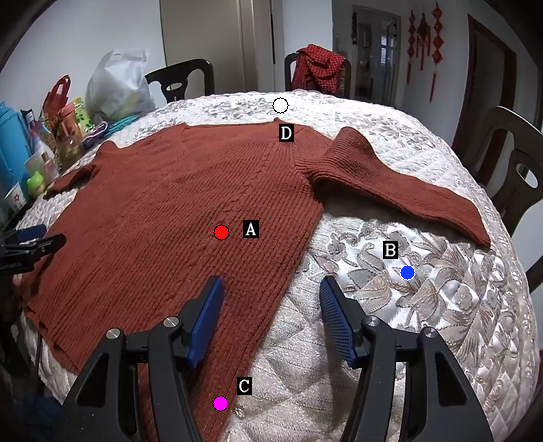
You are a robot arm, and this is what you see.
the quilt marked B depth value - 4.9 inches.
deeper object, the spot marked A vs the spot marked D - The spot marked D.
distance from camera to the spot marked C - 2.9 inches.
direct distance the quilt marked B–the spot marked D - 17.9 inches.
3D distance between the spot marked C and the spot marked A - 4.4 inches.
